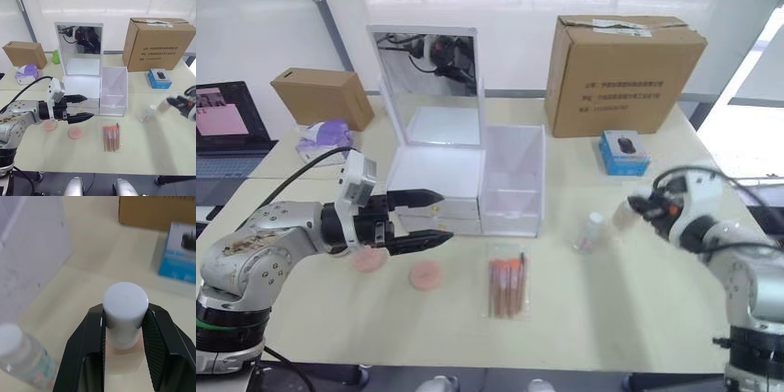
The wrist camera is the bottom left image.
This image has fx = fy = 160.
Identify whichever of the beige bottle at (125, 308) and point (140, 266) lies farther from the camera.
Point (140, 266).
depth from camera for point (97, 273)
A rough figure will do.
About 29 centimetres.
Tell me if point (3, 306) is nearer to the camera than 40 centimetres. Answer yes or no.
Yes.
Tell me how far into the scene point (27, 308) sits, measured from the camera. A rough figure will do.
About 25 centimetres.
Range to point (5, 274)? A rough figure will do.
About 19 centimetres.
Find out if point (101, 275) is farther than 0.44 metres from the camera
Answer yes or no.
No.
